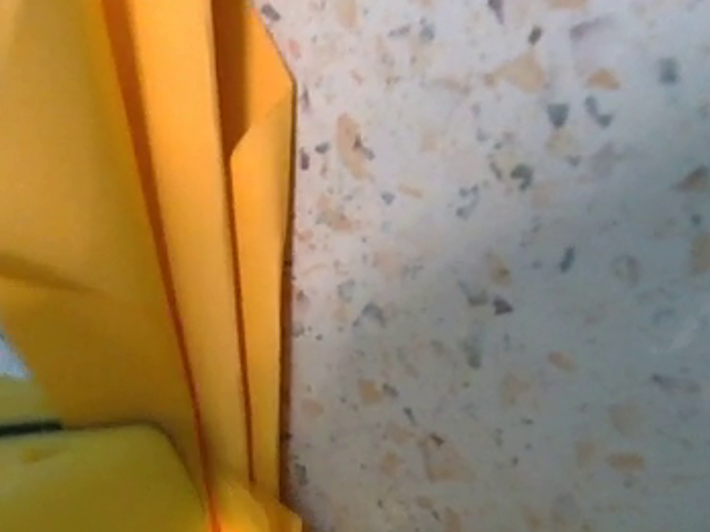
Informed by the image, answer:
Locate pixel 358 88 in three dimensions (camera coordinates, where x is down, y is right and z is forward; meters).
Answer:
(-0.015, 0.000, 0.072)

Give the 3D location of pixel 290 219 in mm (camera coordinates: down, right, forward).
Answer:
(-5, -7, 82)

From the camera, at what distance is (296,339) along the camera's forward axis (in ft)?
0.277

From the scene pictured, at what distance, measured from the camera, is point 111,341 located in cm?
8.6

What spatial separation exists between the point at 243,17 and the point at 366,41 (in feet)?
0.050

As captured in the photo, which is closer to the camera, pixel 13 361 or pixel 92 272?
pixel 92 272

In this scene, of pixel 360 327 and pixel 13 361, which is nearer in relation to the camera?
pixel 360 327

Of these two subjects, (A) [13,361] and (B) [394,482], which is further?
(A) [13,361]

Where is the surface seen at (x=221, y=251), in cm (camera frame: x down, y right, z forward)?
(-0.1, -1.4, 8.2)

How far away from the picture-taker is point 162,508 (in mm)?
84

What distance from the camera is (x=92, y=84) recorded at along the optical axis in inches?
3.16

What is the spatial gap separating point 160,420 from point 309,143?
36mm

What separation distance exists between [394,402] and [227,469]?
25 millimetres

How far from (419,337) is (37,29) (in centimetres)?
4.7

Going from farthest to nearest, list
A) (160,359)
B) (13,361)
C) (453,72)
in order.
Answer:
(13,361) → (160,359) → (453,72)

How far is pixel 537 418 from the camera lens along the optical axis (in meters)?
0.065

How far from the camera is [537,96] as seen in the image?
0.060m

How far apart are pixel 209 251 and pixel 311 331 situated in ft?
0.044

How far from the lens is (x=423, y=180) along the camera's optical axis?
2.72 inches

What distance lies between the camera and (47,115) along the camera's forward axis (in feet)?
0.260

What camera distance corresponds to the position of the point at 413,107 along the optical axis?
0.225 ft

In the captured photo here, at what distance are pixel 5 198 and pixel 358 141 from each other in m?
0.037

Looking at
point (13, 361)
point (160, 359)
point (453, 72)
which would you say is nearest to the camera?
point (453, 72)
